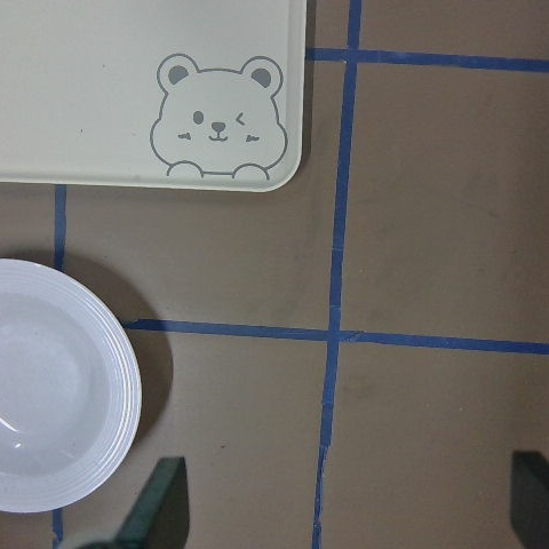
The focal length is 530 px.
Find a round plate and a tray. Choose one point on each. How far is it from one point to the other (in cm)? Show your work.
Round plate: at (41, 388), depth ≈ 47.4 cm
Tray: at (100, 92), depth ≈ 44.6 cm
Gap across the image ≈ 26.2 cm
Depth gap = 47.4 - 44.6 = 2.8 cm
Distance = √(gap across the image² + depth gap²) = √(26.2² + 2.8²) = 26.3 cm
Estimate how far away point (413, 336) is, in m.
0.468
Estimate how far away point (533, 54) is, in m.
0.437
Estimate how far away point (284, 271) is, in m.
0.463
